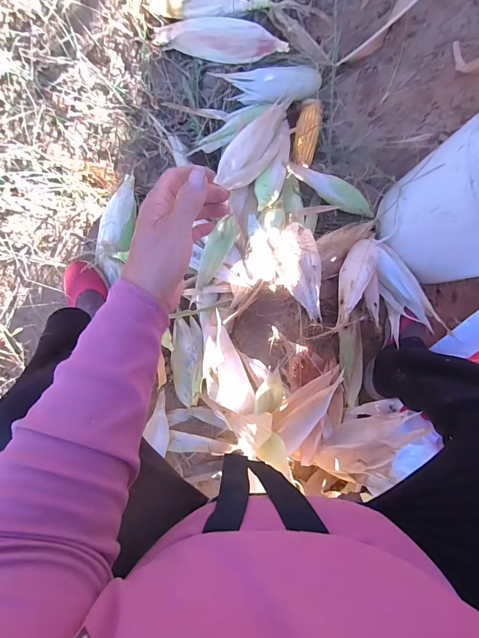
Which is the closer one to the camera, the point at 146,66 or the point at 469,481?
the point at 469,481

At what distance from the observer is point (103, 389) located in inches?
10.60

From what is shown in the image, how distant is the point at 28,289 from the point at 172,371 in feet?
1.223

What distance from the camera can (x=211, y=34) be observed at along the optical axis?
716 millimetres

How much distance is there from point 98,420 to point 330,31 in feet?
3.426

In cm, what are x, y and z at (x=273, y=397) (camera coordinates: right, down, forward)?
(6.9, 15.9, 68.7)

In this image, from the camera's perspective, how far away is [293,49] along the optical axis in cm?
76.1

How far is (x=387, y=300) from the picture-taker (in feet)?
2.442

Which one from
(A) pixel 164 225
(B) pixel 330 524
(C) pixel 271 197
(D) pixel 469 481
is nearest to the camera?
(A) pixel 164 225

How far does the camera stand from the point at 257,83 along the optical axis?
0.743 metres

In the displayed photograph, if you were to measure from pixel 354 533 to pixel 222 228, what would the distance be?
1.900ft

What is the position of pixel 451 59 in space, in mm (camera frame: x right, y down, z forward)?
(484, -590, 775)

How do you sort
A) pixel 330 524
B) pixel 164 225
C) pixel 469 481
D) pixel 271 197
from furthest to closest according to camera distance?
pixel 271 197, pixel 469 481, pixel 330 524, pixel 164 225

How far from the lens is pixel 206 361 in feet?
2.457

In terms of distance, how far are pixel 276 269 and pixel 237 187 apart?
18.5 cm

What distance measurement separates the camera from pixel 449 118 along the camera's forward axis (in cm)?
78.7

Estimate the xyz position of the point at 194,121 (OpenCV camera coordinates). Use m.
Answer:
(-0.097, -0.427, 0.736)

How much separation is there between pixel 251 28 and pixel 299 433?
829 mm

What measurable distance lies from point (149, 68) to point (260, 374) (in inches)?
27.66

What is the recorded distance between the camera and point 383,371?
694 millimetres

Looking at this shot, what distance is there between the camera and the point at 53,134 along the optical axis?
2.431 feet

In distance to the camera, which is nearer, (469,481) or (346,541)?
(346,541)
